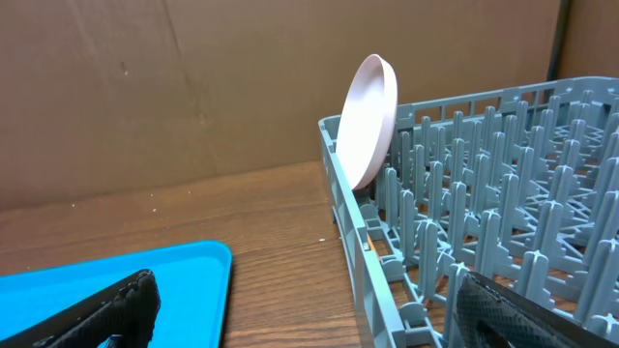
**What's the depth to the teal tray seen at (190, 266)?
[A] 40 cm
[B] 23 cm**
A

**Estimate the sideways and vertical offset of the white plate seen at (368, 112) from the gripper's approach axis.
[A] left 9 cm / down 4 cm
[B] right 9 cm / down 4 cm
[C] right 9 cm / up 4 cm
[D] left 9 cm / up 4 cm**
B

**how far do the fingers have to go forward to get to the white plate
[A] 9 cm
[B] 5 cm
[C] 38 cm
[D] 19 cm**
C

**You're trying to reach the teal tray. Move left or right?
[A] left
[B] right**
A

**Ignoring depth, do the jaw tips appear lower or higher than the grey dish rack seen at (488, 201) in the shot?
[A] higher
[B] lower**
B

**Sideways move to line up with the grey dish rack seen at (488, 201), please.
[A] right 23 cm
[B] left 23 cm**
A

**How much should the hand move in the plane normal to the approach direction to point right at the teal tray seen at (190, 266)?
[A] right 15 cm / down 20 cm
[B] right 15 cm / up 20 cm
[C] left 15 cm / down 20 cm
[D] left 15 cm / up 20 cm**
C

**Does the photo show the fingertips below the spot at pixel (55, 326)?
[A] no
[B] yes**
A

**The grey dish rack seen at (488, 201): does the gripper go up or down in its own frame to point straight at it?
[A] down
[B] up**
A

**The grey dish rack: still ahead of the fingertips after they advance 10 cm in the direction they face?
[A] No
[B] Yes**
B

